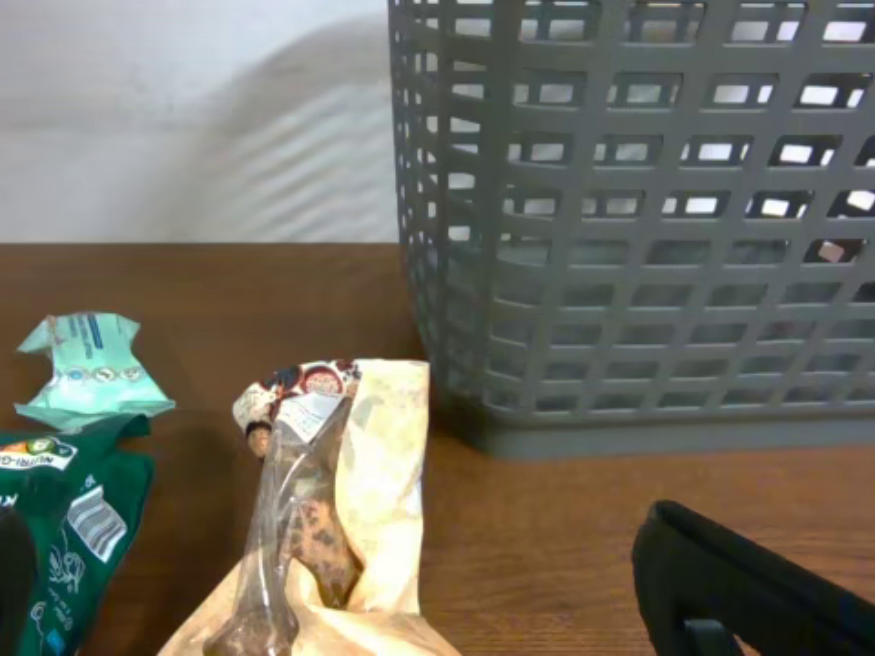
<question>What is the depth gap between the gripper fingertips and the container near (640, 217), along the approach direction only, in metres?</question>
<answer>0.172 metres.</answer>
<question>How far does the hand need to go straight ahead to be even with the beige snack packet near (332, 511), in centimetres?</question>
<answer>11.4 centimetres.</answer>
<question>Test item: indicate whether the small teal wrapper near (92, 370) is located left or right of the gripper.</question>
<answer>Left.</answer>
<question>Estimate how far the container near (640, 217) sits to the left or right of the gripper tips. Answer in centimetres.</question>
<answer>12.0 centimetres right.</answer>
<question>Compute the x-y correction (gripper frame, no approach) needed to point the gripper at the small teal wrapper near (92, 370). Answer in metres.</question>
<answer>0.156 metres left / 0.105 metres down.</answer>
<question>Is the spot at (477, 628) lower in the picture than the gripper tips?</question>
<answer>Yes.</answer>
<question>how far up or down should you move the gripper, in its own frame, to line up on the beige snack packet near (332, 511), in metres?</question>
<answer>0.101 metres down.</answer>
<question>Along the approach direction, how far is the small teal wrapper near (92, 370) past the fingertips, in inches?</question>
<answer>9.2 inches.</answer>
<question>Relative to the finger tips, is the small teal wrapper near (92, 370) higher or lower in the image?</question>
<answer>Higher.</answer>
